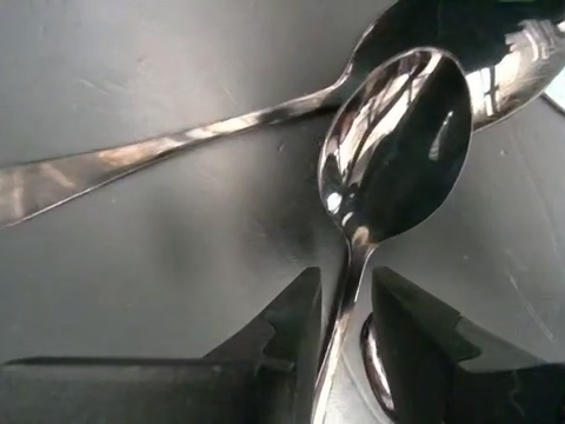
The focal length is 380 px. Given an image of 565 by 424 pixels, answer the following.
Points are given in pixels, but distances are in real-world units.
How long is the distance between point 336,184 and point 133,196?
0.062m

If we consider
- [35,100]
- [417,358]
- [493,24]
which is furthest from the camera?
[35,100]

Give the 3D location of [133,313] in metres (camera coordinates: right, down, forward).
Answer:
(-0.049, 0.033, 0.128)

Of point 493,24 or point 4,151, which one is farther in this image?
point 4,151

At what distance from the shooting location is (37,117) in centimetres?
11.5

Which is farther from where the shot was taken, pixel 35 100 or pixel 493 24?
pixel 35 100

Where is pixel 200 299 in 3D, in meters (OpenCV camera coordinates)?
(-0.026, 0.029, 0.126)

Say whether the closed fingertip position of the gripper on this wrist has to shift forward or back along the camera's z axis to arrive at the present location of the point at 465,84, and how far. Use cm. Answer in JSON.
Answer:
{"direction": "back", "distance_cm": 2.0}

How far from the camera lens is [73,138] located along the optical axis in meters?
0.116

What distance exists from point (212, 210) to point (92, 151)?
0.039 meters

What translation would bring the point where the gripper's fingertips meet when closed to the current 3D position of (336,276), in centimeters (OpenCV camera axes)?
(-0.1, 0.1, 1.3)

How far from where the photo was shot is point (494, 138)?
0.111 m

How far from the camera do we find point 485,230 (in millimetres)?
117

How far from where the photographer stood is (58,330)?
13.0 cm

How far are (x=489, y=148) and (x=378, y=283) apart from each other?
57mm

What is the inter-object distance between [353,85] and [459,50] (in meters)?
0.028

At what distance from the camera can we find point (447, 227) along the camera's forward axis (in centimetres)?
11.7

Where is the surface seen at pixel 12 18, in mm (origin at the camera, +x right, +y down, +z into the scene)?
(-74, -53, 109)

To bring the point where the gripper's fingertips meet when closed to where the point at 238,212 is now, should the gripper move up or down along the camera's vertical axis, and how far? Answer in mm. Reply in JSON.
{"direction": "up", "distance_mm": 20}

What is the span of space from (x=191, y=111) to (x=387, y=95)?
0.184ft

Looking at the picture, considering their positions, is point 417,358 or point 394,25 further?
point 394,25

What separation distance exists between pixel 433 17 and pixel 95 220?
0.113 m

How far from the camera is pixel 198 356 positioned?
0.427 feet

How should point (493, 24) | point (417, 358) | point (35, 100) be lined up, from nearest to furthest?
1. point (417, 358)
2. point (493, 24)
3. point (35, 100)

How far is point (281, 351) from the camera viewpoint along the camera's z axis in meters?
0.060

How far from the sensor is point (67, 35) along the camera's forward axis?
0.110 m

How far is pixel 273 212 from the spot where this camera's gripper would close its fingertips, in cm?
3.0
